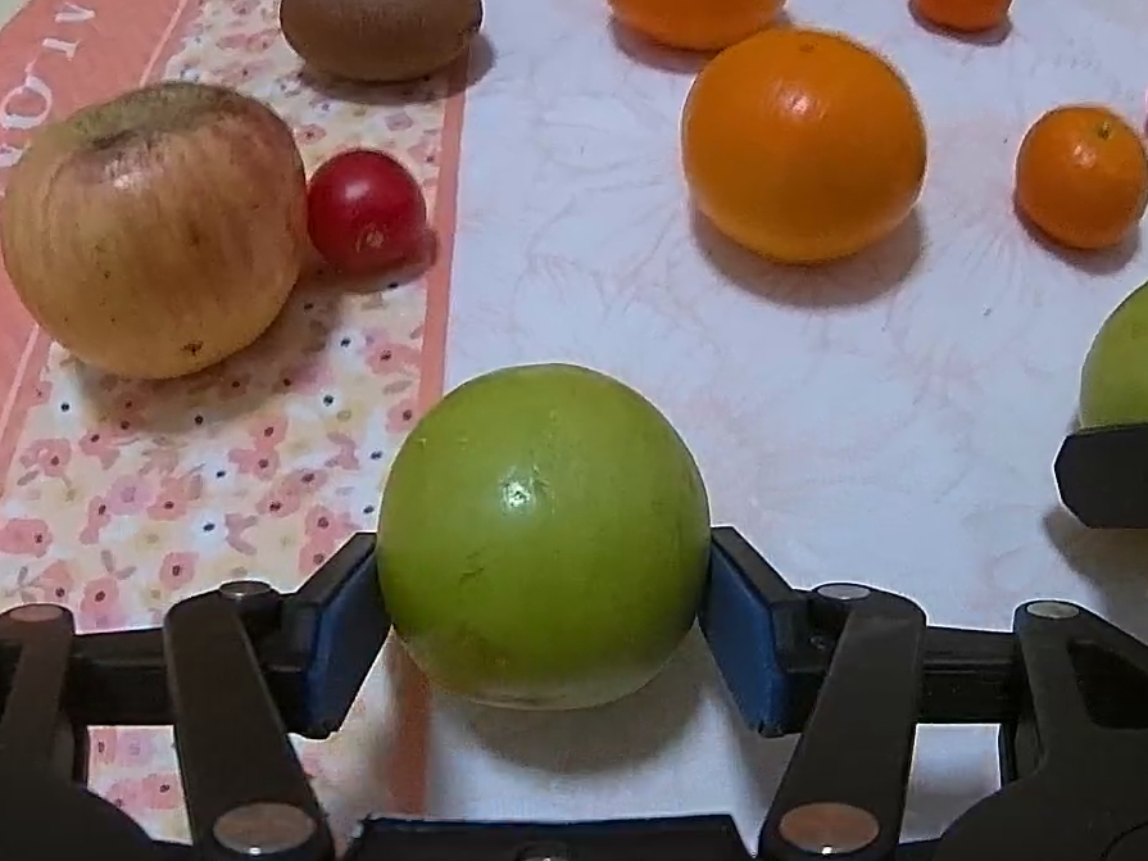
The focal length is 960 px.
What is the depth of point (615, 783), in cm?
15.2
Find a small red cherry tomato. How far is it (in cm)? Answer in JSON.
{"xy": [363, 208], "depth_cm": 22.0}
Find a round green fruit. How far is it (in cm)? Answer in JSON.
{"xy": [543, 531], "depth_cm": 12.1}
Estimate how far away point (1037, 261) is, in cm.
21.8
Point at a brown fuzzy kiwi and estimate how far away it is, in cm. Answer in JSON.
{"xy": [380, 3], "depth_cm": 26.2}
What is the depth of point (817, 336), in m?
0.210
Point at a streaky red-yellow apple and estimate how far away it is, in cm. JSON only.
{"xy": [151, 227], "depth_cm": 17.5}
